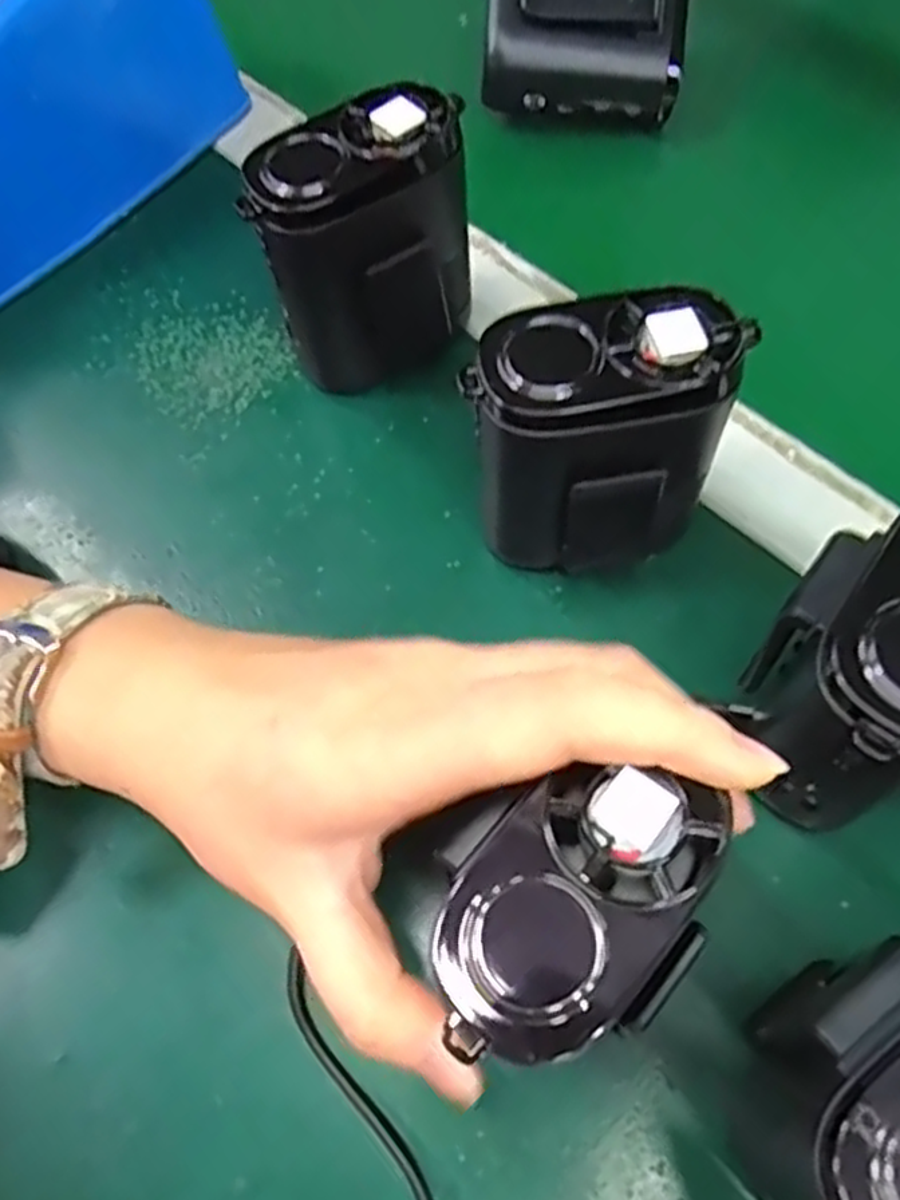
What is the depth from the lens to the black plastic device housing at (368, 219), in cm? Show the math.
Edges: (356, 95), (356, 394)
Actual size across the line of sight ≈ 10.0 cm
Size in the image = 394 − 95 = 299 px
Focal length ≈ 880 px
Distance from the camera = focal length × actual size ÷ size in the image = 880 × 10.0 ÷ 299 = 29.4 cm
